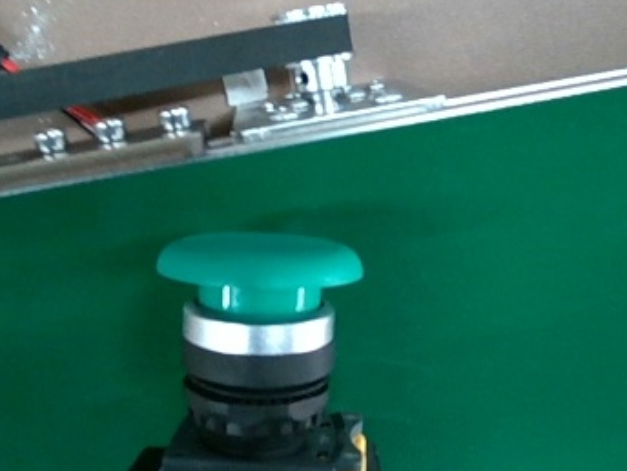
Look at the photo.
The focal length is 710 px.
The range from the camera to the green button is 5 inches.
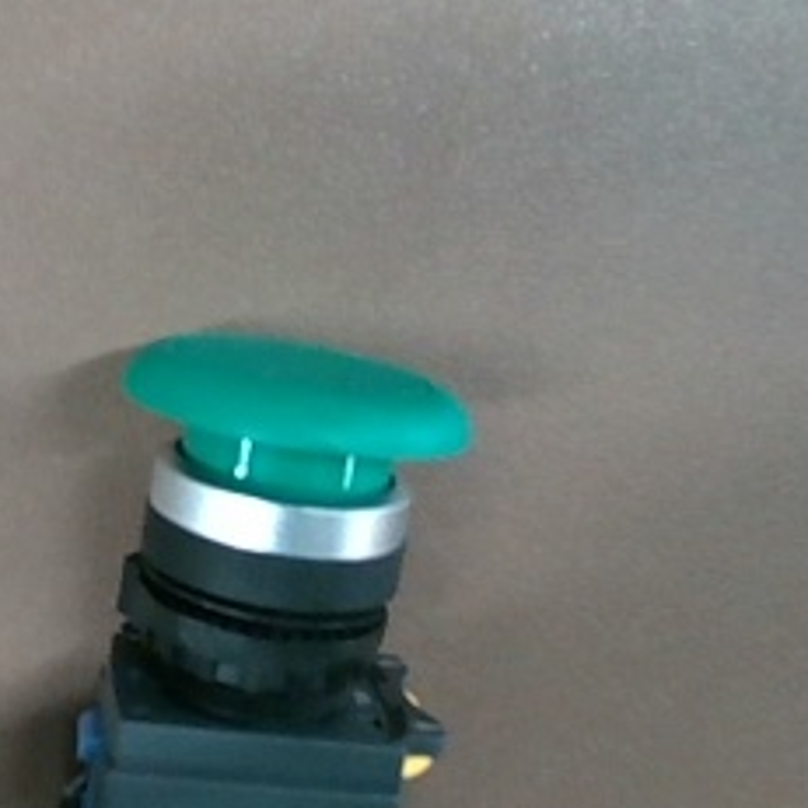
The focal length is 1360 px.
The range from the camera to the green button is 6 inches.
